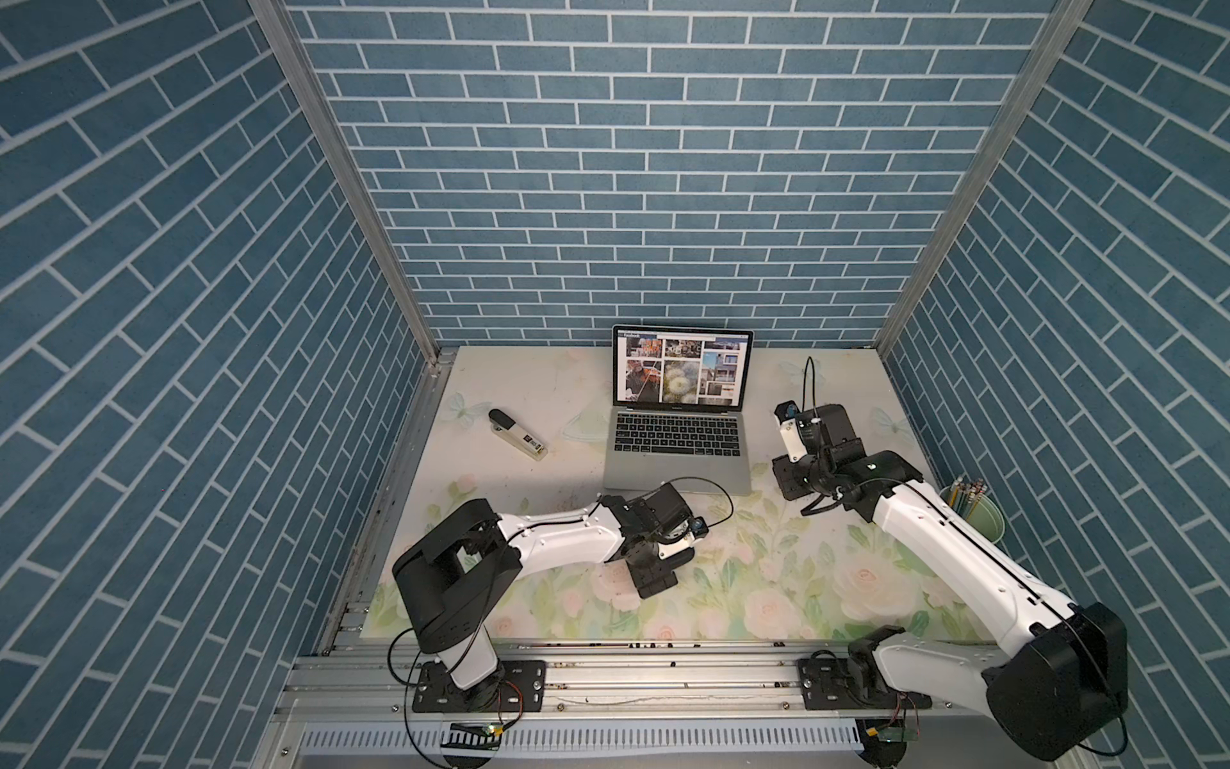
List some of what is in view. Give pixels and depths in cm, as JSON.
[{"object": "grey black handheld remote", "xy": [502, 424], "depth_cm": 102.3}, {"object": "silver open laptop", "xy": [701, 373], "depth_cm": 104.7}]
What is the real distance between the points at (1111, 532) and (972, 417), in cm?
31.6
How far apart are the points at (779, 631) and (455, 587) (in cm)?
59.4
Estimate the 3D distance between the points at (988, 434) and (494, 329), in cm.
111.3
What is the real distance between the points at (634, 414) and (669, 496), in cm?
40.7
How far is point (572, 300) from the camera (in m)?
1.15
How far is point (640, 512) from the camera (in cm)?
69.7
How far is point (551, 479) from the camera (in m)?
1.00
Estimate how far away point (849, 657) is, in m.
0.68
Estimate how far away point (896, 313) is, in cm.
117.0
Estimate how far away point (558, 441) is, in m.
1.05
